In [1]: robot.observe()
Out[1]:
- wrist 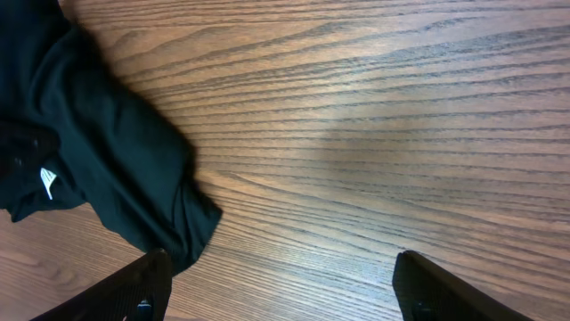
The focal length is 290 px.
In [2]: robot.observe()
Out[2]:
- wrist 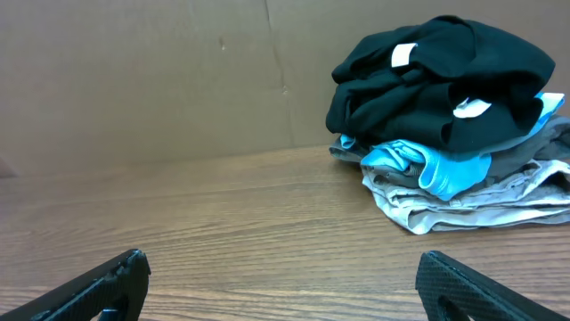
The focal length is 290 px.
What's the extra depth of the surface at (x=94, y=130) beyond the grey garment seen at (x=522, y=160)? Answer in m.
0.37m
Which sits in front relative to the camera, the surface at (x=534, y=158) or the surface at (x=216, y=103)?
the surface at (x=534, y=158)
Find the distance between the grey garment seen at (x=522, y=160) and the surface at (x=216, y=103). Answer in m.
0.52m
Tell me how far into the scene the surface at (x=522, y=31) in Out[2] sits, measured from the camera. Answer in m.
0.48m
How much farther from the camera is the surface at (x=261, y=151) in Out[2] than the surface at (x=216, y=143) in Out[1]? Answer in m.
0.41m
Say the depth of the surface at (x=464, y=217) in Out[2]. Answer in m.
0.33m
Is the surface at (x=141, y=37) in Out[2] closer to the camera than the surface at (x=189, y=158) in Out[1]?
no
